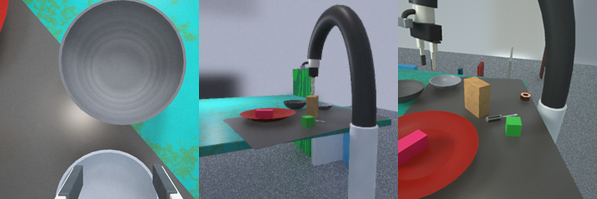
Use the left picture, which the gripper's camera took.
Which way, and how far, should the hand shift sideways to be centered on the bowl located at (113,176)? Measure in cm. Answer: 0.5 centimeters left.
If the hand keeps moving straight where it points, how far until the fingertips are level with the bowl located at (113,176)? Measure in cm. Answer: 8.1 centimeters.
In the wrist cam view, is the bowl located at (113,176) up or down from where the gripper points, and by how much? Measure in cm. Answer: 4.3 centimeters down.
